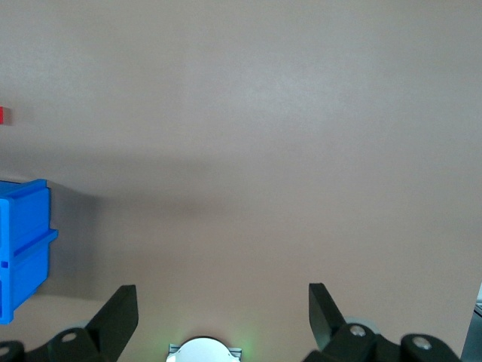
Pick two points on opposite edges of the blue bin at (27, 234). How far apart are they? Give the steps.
Physical size: about 24.3 cm
Edge pixels: (28, 182), (28, 297)
Size in pixels = 297 - 182 = 115 px
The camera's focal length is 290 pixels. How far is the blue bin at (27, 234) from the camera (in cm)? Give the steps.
Depth = focal length * physical size / size in pixels = 290 * 24.3 / 115 = 61.3 cm
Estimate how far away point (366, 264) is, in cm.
70.1
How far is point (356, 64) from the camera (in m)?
0.60
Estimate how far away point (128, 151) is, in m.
0.64
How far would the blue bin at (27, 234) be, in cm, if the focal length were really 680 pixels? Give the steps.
Depth = focal length * physical size / size in pixels = 680 * 24.3 / 115 = 143.7 cm
